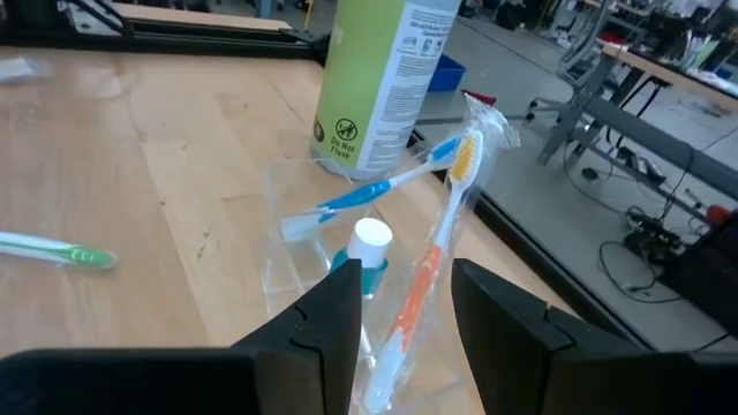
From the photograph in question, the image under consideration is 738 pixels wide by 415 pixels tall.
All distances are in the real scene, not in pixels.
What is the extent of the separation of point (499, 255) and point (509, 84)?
3.820 meters

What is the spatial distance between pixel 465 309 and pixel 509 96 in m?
3.756

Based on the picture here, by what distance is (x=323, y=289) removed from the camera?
8.2 centimetres

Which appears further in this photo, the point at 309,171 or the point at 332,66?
the point at 309,171

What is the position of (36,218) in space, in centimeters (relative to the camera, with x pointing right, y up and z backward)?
(-24.3, -0.7, -26.8)

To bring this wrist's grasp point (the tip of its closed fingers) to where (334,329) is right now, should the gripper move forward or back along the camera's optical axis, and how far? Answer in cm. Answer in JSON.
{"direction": "back", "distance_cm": 4.4}

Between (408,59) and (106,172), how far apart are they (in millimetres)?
280

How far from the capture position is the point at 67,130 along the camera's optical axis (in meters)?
0.343

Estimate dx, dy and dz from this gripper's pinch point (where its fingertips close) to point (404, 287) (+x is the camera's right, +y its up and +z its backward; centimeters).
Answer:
(1.8, -4.8, -20.7)

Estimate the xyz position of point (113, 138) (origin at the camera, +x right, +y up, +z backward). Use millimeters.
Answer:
(-246, 67, -353)

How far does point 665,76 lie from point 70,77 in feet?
8.370

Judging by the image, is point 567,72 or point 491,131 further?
point 567,72

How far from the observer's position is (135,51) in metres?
0.488

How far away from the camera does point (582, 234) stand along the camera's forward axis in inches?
82.12

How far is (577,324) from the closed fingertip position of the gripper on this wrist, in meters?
0.050

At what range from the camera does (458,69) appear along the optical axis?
3.059m

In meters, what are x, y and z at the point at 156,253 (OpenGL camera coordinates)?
(-0.159, -0.032, -0.274)

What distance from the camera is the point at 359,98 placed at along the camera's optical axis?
348 mm

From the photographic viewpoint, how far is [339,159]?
15.43 inches

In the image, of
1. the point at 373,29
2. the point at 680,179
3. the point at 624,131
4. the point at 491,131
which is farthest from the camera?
the point at 680,179

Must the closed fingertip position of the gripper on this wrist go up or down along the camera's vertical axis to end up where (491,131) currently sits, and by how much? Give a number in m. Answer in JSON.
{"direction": "up", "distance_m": 0.059}

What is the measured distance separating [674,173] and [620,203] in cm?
46.2

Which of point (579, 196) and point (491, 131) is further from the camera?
point (579, 196)

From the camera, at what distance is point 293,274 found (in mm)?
293

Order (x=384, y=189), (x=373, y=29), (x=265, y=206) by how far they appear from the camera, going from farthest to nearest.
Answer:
(x=265, y=206)
(x=373, y=29)
(x=384, y=189)

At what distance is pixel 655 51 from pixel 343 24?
2715mm

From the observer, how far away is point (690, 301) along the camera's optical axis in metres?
1.879
